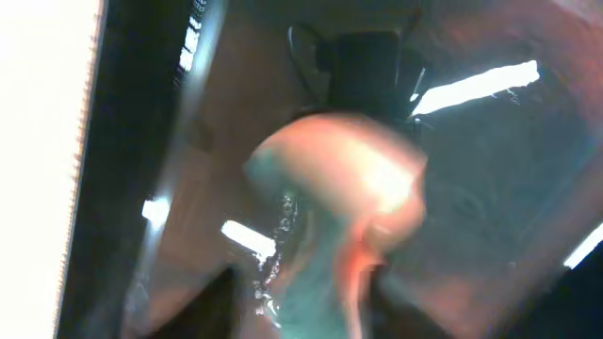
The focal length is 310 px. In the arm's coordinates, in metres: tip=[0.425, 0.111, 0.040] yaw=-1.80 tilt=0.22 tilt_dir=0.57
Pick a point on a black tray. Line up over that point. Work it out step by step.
Black tray: pixel (528, 189)
Going straight down, the gripper lands at: (315, 220)
Offset right in the picture ≈ 0.081 m
Offset up in the picture ≈ 0.020 m
Picture right, in the arm's axes = (cos(yaw), sin(yaw)) = (cos(-1.80), sin(-1.80)) = (-0.227, -0.974)
Picture up, in the arm's axes = (-sin(yaw), cos(yaw)) = (0.974, -0.227)
Move = offset right * picture right + offset up * picture up = 0.081 * (-0.227, -0.974) + 0.020 * (0.974, -0.227) = (0.001, -0.083) m
Goal = tip + move = (0.425, 0.111) + (0.001, -0.083) = (0.426, 0.028) m
Distance to move = sqrt(0.001^2 + (-0.083)^2) = 0.083 m
Lined up before the move (within 0.02 m)? 0.083 >= 0.02, so no
